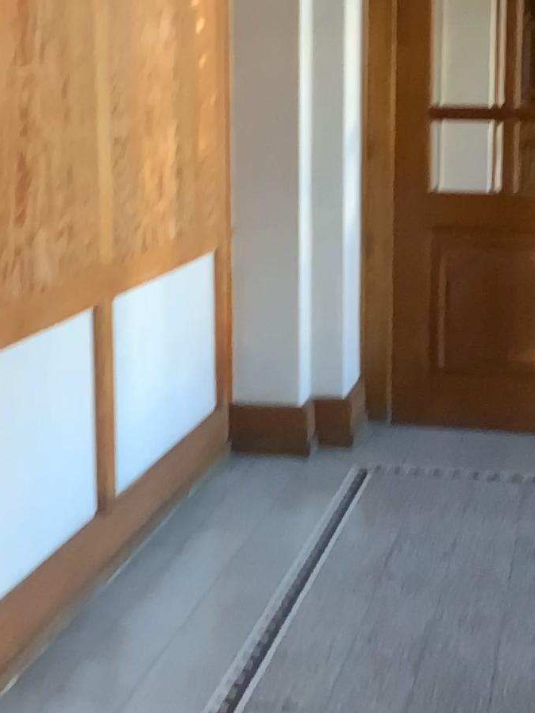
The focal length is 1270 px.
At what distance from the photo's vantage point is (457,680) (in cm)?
338

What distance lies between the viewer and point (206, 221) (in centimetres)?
495

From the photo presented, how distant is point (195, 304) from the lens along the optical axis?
4901 mm

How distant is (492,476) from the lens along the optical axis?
499cm

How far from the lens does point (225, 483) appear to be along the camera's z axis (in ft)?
16.5

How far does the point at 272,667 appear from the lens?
3472 mm

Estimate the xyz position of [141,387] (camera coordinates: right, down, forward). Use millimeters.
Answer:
(-424, 103, 4388)

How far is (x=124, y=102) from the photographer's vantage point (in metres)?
3.98

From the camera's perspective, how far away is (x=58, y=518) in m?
3.77

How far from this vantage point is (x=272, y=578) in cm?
407
